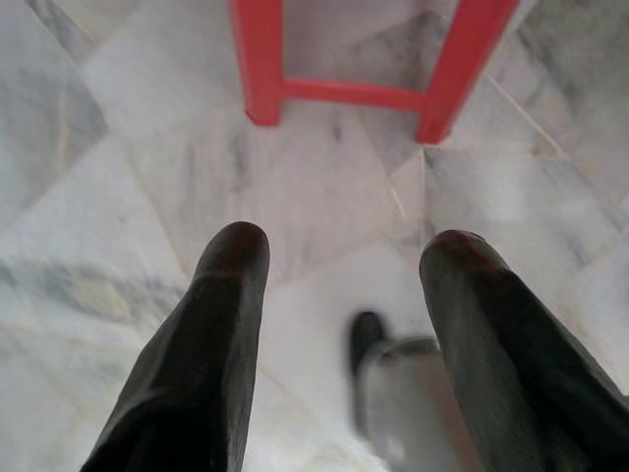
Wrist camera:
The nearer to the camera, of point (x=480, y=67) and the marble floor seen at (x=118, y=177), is point (x=480, y=67).
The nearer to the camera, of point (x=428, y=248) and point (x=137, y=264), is point (x=428, y=248).
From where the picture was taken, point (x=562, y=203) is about 0.675 m away.
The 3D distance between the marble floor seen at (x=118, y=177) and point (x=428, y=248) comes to 0.696 m.
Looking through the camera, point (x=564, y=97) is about 0.689 m away.
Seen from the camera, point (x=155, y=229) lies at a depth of 0.680 m.
